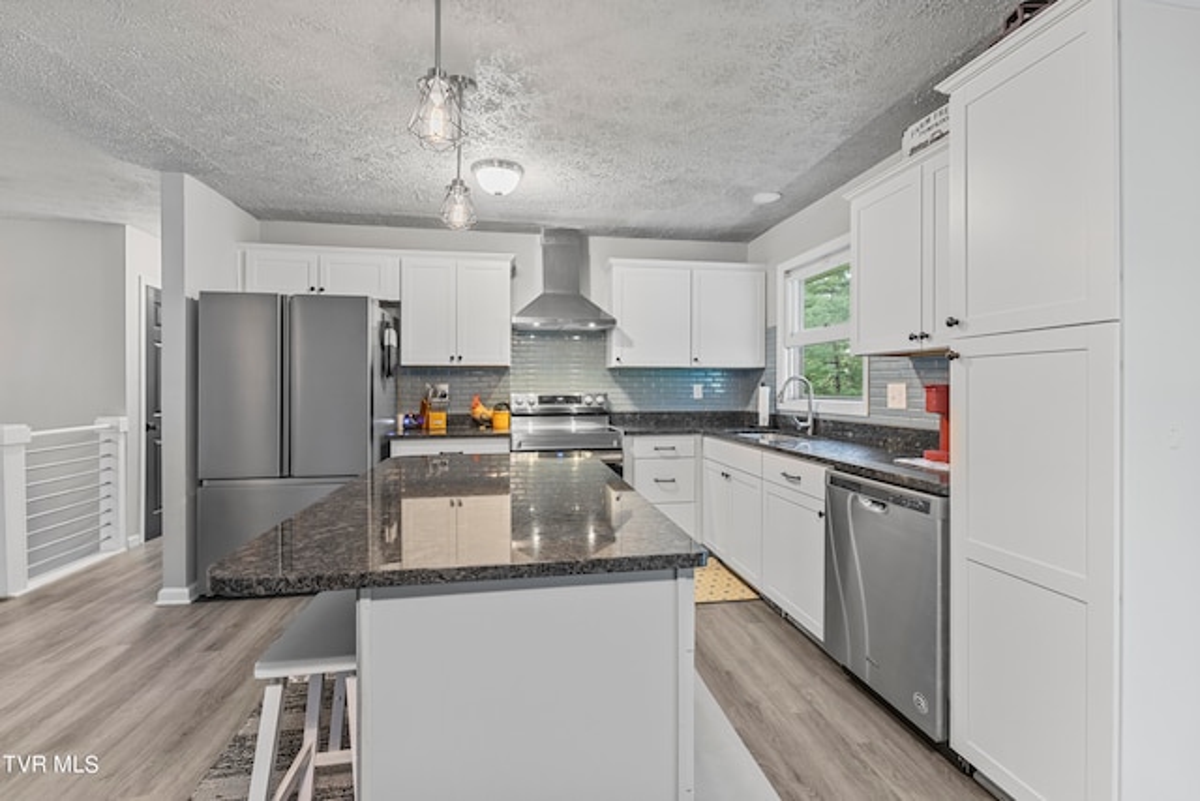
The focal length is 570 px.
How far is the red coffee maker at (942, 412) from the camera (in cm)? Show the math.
Edges: (936, 383), (937, 462)
Physical size: about 32.2 cm
Size in the image = sqrt((937 - 936)^2 + (462 - 383)^2) = 79 px
Distance = focal length * physical size / size in the image = 570 * 32.2 / 79 = 232.3 cm
